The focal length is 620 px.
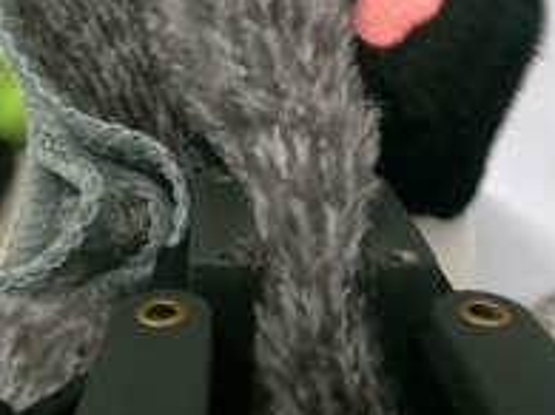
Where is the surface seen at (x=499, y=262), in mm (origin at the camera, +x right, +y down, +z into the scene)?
(64, 16, 184)

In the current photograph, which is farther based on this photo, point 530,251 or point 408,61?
point 530,251

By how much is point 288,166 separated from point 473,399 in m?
0.037

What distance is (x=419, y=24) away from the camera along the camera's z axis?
123 millimetres

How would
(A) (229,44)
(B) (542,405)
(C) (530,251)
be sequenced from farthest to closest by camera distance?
(C) (530,251) → (A) (229,44) → (B) (542,405)

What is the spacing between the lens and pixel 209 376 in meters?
0.063

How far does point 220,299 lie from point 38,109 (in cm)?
5.6

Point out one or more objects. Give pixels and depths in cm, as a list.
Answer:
- black paw (428, 21): 12.3 cm
- cloth (231, 9): 9.1 cm

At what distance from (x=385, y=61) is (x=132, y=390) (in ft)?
0.275

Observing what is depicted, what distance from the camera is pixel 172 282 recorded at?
0.087 m

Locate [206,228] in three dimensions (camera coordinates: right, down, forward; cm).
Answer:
(-1.0, 0.3, 8.5)

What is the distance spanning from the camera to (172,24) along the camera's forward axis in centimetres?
9.4

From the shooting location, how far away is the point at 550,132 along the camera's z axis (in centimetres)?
19.3

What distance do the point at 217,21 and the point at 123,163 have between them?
34 millimetres

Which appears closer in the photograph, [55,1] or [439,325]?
[439,325]

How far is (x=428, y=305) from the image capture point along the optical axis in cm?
7.9

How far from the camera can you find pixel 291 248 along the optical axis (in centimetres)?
8.1

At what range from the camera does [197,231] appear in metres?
0.085
